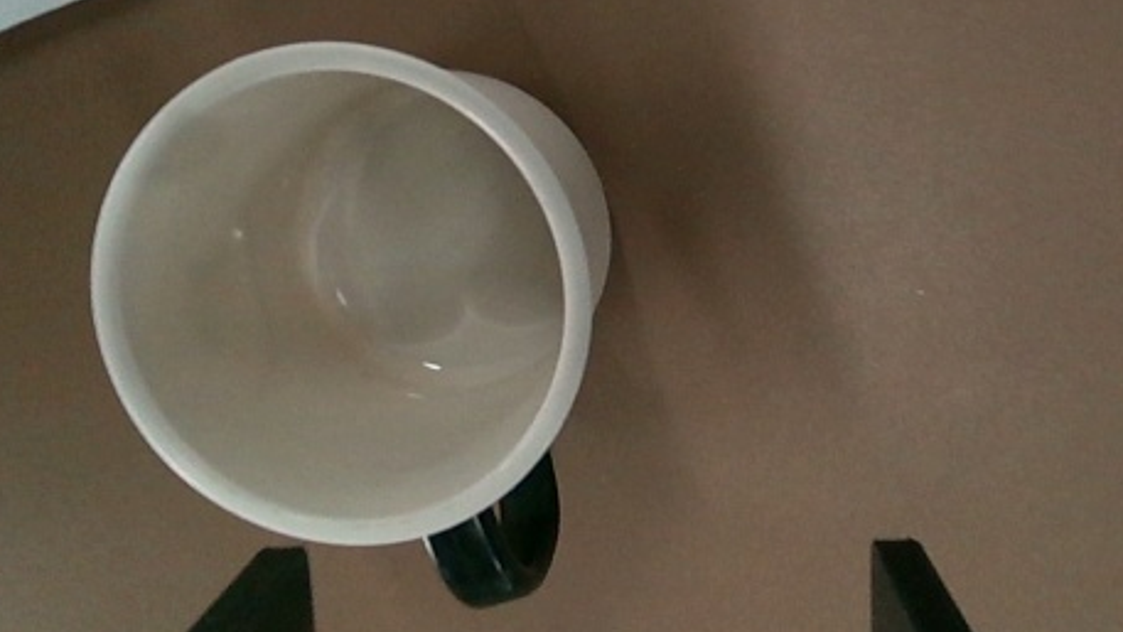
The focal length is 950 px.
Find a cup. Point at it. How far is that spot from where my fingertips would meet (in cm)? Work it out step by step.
Where the fingertips would meet: pixel (594, 556), depth ≈ 16.4 cm
Cup: pixel (347, 274), depth ≈ 26.6 cm
Forward = object depth - fingertip depth = 26.6 - 16.4 = 10.2 cm
Right of the fingertips ≈ -7.6 cm
Down from the fingertips ≈ -4.2 cm
Distance = √(forward² + right² + down²) = √(10.2² + (-7.6)² + (-4.2)²) = 13.4 cm
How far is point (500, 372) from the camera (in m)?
0.26
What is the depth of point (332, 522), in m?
0.18
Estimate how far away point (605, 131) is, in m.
0.26
